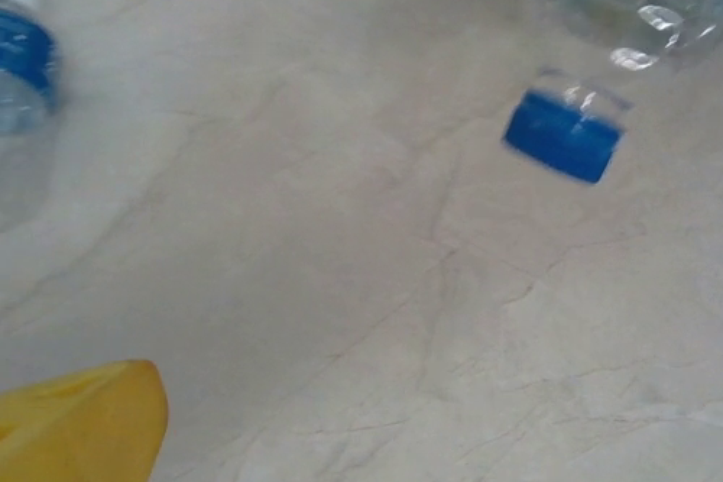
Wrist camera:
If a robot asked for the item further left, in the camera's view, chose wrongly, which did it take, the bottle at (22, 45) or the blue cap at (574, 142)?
the blue cap

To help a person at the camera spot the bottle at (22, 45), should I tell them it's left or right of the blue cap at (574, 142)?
left

